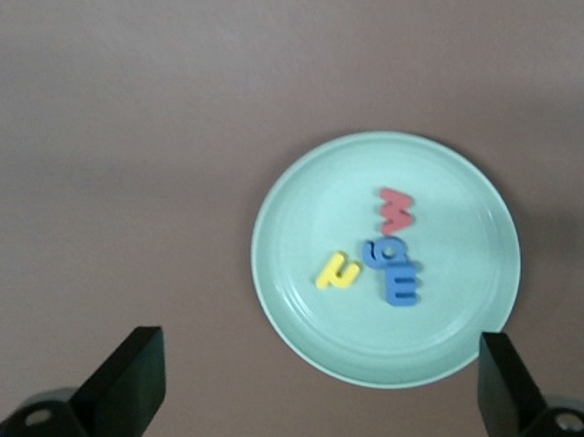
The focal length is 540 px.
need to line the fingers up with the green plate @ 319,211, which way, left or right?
Going by the photo, left.
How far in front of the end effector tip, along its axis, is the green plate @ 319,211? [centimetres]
Approx. 25.6cm.
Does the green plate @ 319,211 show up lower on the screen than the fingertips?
No.
